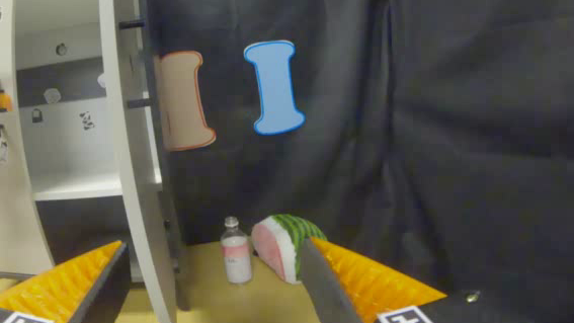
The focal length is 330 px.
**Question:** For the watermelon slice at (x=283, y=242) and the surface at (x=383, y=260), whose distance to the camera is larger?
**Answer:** The surface at (x=383, y=260).

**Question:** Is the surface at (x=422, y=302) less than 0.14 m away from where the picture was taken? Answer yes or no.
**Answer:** Yes.

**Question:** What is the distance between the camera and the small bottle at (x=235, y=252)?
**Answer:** 0.76 m.

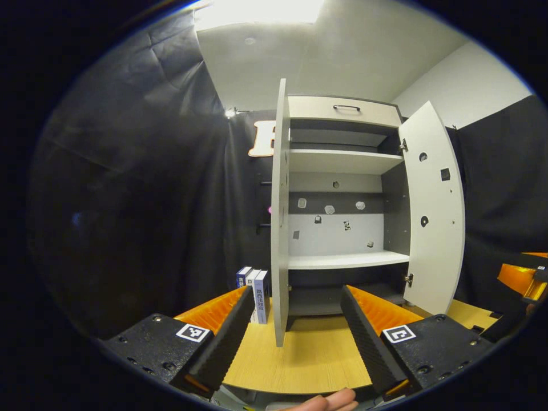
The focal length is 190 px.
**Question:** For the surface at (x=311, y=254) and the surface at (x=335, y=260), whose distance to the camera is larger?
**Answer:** The surface at (x=311, y=254).

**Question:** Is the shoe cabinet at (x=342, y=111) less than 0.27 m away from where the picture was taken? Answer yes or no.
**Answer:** No.

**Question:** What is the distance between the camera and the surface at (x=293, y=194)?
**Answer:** 0.81 m.

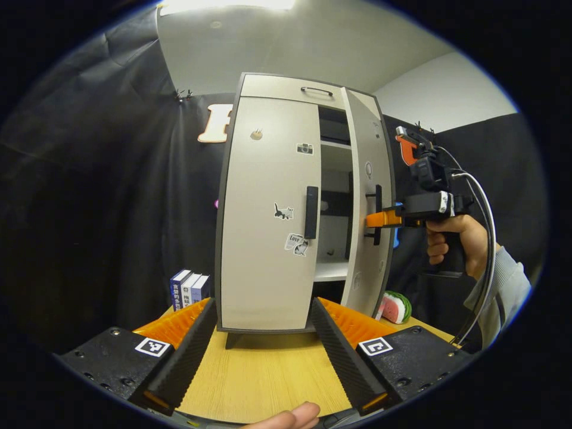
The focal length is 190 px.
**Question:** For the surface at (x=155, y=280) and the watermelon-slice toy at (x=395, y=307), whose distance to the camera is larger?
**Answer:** The surface at (x=155, y=280).

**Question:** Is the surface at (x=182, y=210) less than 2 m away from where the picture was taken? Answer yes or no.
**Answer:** Yes.

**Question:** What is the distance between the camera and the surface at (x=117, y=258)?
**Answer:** 0.45 m.

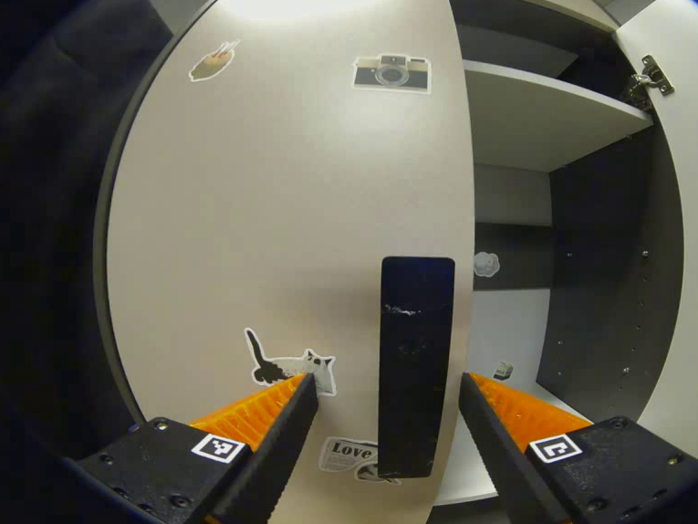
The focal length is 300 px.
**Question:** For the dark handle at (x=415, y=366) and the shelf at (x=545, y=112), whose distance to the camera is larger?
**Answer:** The shelf.

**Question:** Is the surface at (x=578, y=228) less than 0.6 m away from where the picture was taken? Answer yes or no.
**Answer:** Yes.

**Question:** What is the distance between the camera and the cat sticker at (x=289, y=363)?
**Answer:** 0.15 m.

